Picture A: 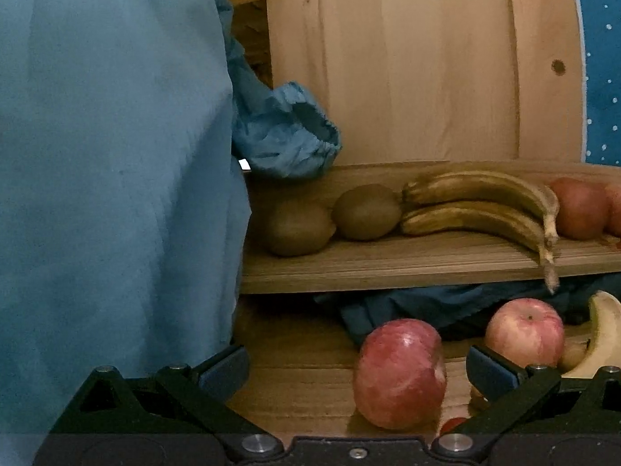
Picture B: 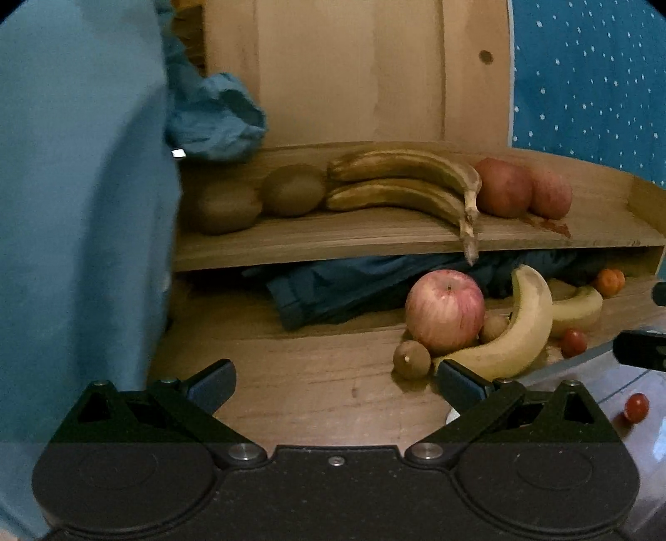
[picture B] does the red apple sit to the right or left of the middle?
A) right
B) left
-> A
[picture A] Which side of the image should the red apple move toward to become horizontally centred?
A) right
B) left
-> B
